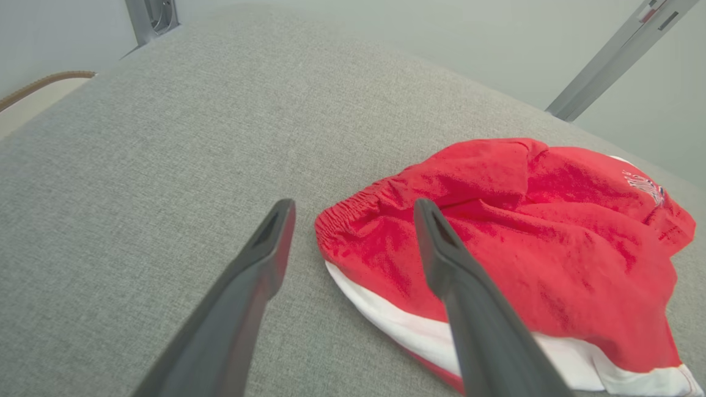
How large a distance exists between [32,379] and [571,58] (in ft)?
2.78

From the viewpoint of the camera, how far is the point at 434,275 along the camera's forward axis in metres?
0.08

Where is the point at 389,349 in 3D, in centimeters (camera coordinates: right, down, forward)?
(2.1, 8.9, 17.7)

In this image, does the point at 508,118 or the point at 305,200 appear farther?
the point at 508,118

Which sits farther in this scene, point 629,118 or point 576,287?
point 629,118

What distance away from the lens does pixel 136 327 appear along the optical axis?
153 millimetres

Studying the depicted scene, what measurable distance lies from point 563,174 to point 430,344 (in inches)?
6.18

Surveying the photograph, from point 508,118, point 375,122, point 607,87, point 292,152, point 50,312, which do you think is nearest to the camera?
point 50,312

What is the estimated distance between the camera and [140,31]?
65.1cm

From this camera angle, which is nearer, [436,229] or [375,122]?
[436,229]

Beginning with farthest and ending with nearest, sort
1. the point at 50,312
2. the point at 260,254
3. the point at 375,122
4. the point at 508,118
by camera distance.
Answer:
the point at 508,118 → the point at 375,122 → the point at 50,312 → the point at 260,254

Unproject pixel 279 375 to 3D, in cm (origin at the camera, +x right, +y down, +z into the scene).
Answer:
(-3.9, 9.6, 15.9)

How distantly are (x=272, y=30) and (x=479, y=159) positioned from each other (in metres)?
0.29

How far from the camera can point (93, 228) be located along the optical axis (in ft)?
0.56

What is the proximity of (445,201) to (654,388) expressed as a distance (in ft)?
0.60

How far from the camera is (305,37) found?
34.6 centimetres

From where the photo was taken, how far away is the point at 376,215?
0.18 m

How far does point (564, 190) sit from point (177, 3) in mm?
945

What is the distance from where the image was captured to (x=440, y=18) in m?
0.60

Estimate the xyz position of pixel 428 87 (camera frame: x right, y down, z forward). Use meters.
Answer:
(0.086, -0.128, 0.342)

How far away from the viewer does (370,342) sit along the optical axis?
17.6 centimetres

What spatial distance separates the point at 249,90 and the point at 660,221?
1.119ft

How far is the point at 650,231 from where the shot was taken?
0.649ft
